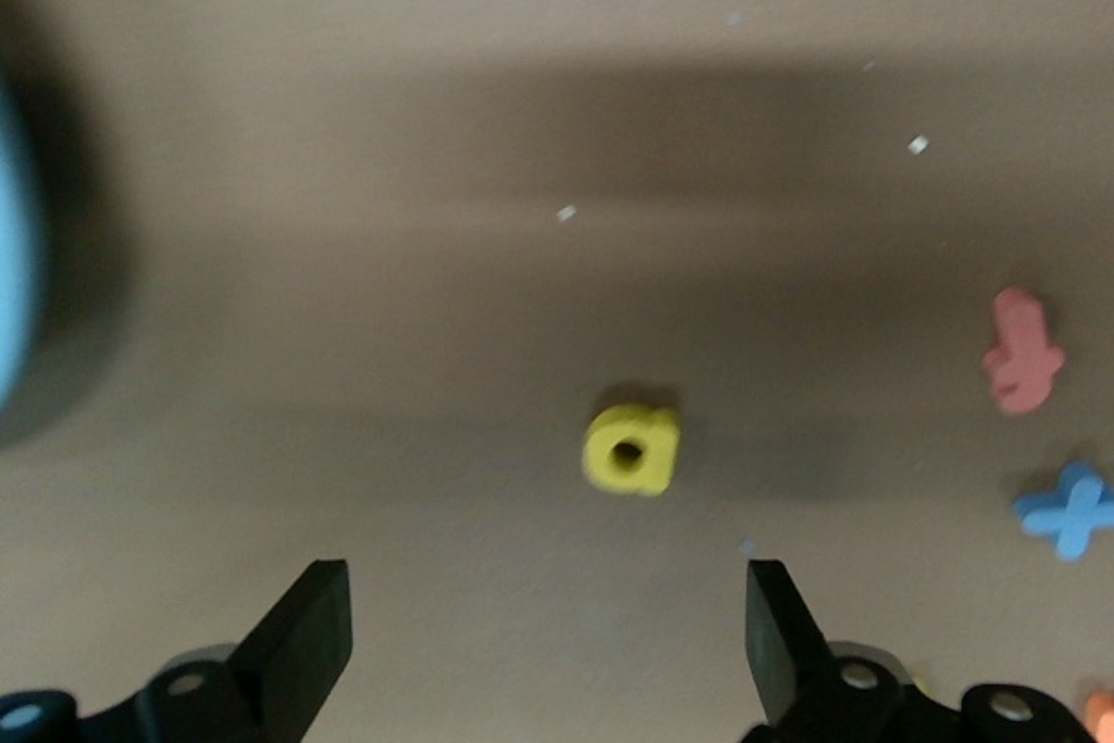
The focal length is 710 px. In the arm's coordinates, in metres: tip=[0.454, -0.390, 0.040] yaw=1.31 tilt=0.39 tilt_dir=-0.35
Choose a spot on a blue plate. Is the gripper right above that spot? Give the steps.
Blue plate: pixel (22, 223)
Spot straight below the gripper: (563, 447)
Gap right in the picture: about -0.112 m
Gap up in the picture: about 0.079 m
Picture right, in the arm's axes = (cos(yaw), sin(yaw)) = (cos(1.31), sin(1.31)) = (0.258, 0.966)
Picture up, in the arm's axes = (-sin(yaw), cos(yaw)) = (-0.966, 0.258)
Move = gap right * picture right + gap up * picture up = -0.112 * (0.258, 0.966) + 0.079 * (-0.966, 0.258) = (-0.105, -0.088) m
New position = tip + move = (0.454, -0.390) + (-0.105, -0.088) = (0.349, -0.478) m
Distance to move = sqrt((-0.105)^2 + (-0.088)^2) = 0.137 m
Lined up (within 0.02 m)? 0.137 >= 0.02, so no
